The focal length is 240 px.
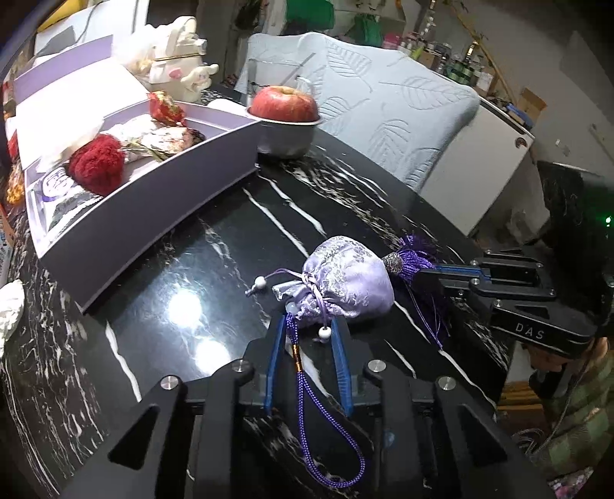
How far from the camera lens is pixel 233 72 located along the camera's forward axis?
1902mm

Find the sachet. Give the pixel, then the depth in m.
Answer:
(347,282), 0.128 m

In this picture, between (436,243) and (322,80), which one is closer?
(436,243)

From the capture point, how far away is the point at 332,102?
43.9 centimetres

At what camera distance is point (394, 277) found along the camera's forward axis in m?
0.186

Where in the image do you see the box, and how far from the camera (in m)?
(154, 215), 0.145 m

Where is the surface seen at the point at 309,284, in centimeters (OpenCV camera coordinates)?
(0.2, 1.3, 12.7)

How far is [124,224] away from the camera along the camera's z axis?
0.122 m

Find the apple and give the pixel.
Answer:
[284,104]

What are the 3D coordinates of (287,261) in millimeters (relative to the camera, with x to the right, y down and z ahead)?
(-13, 1, 174)

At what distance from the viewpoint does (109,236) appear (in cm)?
11.3

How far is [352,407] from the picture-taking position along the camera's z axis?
2.57 inches

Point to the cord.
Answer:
(326,415)

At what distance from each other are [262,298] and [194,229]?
82 mm

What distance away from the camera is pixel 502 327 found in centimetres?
10.1

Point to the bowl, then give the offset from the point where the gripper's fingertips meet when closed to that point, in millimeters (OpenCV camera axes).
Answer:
(286,138), offset (-21, -166, 101)

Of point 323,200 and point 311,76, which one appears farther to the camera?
point 311,76

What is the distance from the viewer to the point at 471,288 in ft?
0.420

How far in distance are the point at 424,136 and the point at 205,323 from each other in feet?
1.489

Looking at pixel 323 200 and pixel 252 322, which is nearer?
pixel 252 322

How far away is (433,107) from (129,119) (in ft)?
1.686

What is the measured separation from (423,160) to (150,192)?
0.433 meters

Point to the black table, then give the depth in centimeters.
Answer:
(161,307), 13.0 centimeters
